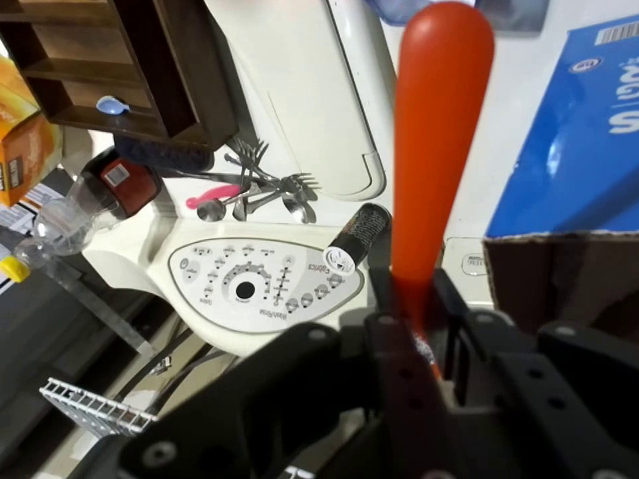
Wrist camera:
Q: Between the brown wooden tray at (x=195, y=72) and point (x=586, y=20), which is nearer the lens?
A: Point (x=586, y=20).
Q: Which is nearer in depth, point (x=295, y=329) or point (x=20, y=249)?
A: Point (x=295, y=329).
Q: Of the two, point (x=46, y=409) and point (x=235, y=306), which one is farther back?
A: Point (x=46, y=409).
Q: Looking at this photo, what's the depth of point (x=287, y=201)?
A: Around 65.1 centimeters.
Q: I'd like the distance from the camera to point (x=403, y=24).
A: Around 35.6 centimeters.
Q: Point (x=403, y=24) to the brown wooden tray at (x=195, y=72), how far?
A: Around 25.8 centimeters.
